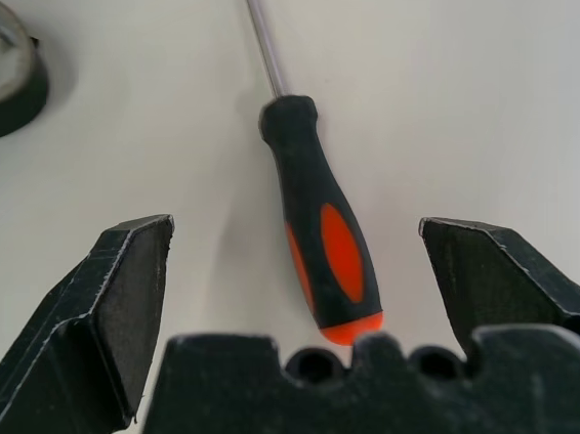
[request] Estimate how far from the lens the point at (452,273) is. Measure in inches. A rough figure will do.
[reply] about 4 in
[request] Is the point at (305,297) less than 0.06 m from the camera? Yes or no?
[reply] no
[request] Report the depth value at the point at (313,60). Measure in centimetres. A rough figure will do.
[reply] about 16 cm
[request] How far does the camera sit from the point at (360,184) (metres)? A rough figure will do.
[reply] about 0.15 m
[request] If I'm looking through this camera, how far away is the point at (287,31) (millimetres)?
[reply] about 165 mm
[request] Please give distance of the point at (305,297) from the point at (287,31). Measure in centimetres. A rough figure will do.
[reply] about 11 cm
